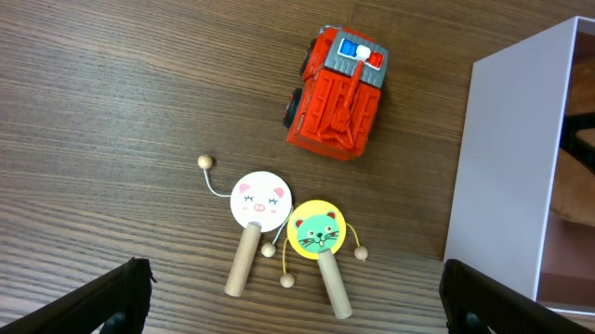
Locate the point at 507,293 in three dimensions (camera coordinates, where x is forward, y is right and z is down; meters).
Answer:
(0.069, 0.049, 0.029)

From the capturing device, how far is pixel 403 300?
0.273m

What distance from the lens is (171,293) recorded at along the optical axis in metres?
0.247

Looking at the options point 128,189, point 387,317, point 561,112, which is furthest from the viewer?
point 387,317

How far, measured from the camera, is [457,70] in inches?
11.05

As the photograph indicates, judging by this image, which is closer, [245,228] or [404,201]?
[245,228]

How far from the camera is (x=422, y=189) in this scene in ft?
0.904

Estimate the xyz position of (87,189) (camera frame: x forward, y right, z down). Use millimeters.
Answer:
(238, -167, 18)

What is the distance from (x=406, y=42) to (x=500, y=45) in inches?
3.79

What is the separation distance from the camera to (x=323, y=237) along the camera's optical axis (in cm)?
25.3

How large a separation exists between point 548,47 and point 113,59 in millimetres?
320

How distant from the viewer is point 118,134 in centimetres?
24.1

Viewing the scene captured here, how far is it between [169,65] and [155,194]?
0.107 meters

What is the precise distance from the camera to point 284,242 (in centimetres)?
25.9

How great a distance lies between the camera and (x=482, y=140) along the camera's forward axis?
0.255 m

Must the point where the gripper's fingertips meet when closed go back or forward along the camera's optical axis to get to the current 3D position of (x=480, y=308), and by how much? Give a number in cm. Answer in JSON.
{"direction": "back", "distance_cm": 2.0}

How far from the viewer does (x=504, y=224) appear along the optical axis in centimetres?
21.8

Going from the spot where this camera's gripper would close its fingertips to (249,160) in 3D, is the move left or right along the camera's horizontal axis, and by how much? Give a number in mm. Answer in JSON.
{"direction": "left", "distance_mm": 40}

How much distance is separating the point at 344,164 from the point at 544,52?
16.2 cm

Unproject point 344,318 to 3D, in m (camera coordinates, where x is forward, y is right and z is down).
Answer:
(0.266, 0.041, 0.134)

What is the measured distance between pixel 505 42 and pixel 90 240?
410 millimetres

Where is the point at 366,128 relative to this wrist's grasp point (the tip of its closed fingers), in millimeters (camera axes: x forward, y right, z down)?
(104, 47, -60)

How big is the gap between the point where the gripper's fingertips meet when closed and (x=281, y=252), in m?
0.169

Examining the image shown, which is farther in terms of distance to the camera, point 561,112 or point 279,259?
point 279,259

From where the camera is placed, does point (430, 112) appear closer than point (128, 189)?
No

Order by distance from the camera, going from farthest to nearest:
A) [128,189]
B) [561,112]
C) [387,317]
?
[387,317] → [128,189] → [561,112]

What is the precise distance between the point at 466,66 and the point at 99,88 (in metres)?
0.322
